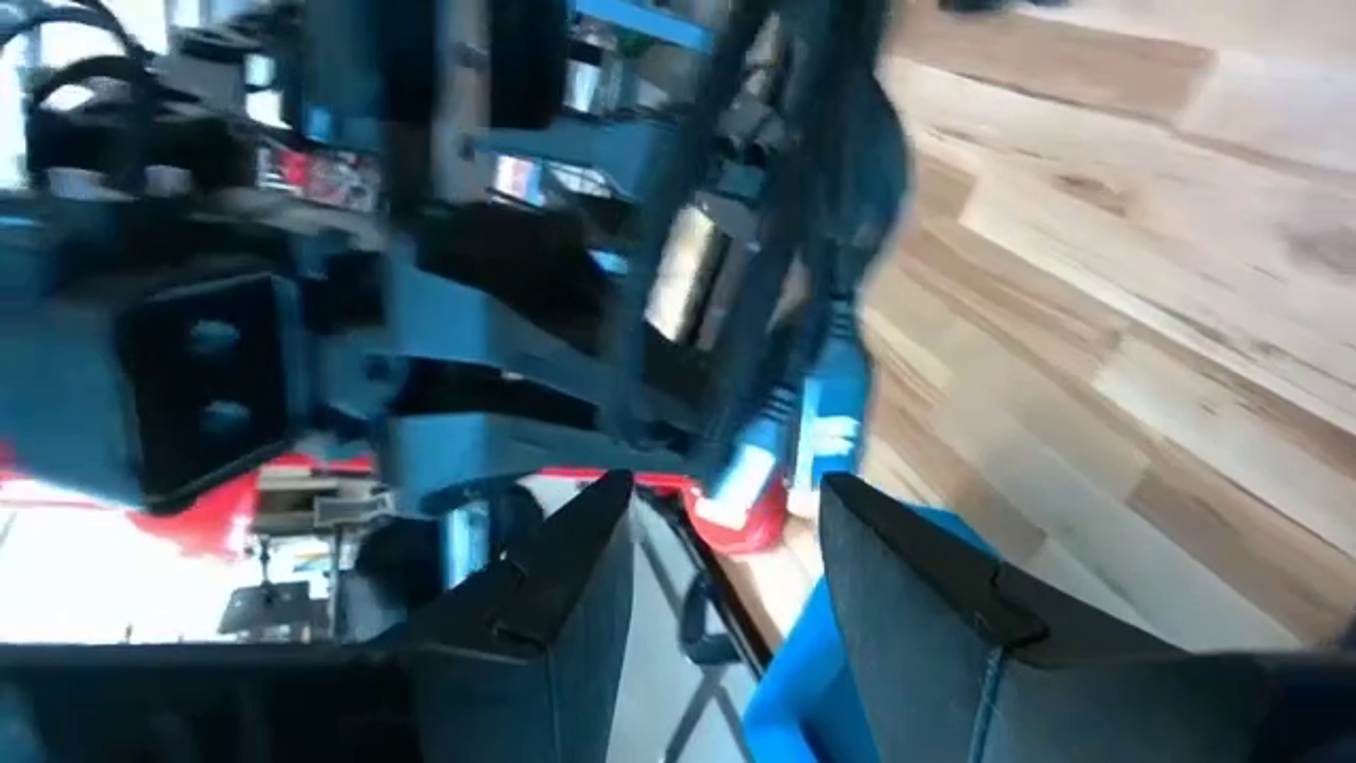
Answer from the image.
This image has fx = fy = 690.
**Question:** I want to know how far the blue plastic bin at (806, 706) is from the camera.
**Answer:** 57.8 cm

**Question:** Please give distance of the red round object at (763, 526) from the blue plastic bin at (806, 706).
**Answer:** 15.5 cm

